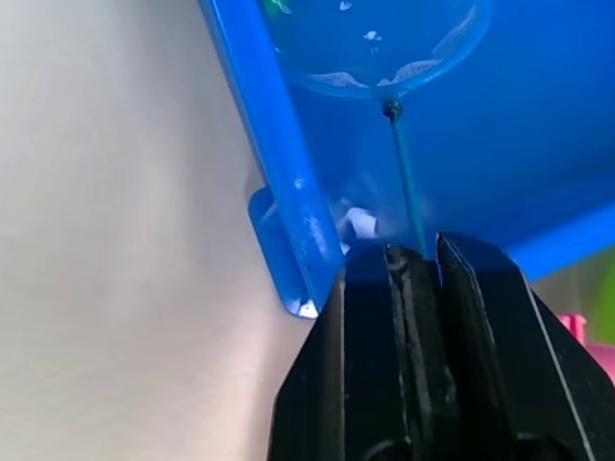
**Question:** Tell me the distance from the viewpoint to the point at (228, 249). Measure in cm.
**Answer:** 19.9 cm

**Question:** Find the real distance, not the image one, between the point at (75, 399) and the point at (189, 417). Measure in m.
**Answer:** 0.035 m

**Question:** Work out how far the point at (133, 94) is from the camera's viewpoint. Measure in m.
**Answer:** 0.195 m

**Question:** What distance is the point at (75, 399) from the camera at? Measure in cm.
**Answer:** 18.9 cm

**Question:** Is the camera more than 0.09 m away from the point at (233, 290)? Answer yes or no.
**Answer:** yes

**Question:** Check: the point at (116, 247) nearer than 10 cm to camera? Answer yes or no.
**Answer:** no

